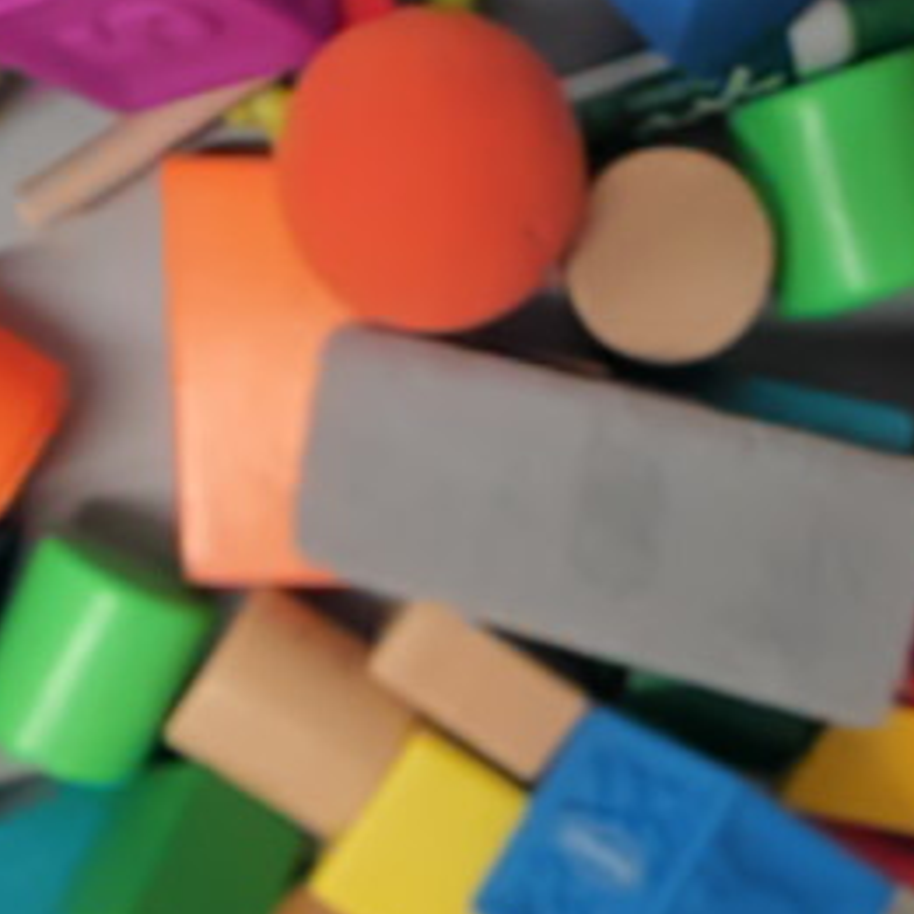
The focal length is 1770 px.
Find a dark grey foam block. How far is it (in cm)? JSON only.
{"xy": [747, 558], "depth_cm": 34.0}
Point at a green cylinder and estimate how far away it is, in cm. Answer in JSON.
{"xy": [849, 155], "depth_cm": 36.1}
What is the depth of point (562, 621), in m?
0.354
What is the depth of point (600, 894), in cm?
35.8
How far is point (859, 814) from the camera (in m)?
0.396
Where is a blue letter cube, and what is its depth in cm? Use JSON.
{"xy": [684, 905], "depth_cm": 34.6}
